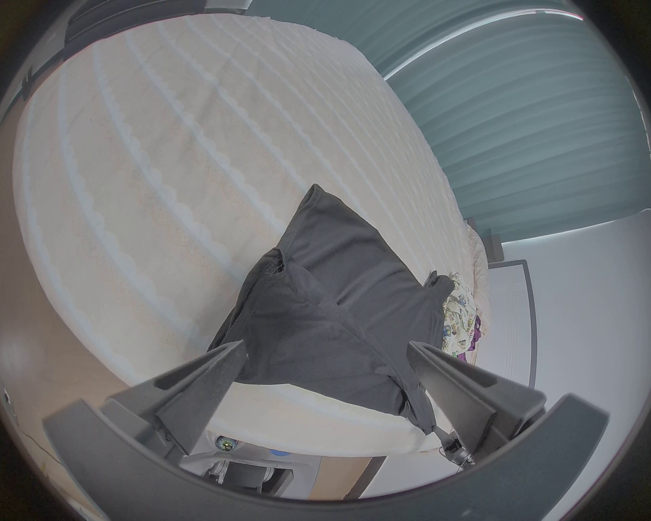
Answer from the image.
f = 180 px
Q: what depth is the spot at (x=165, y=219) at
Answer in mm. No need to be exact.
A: Roughly 137 millimetres
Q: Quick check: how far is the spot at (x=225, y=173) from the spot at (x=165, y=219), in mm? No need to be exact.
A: Roughly 87 millimetres
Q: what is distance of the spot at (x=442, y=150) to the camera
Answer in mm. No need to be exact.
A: Roughly 1084 millimetres
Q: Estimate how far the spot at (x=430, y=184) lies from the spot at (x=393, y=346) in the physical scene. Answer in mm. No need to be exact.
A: Roughly 689 millimetres
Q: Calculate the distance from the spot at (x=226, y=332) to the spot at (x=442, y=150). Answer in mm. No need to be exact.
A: Roughly 1678 millimetres
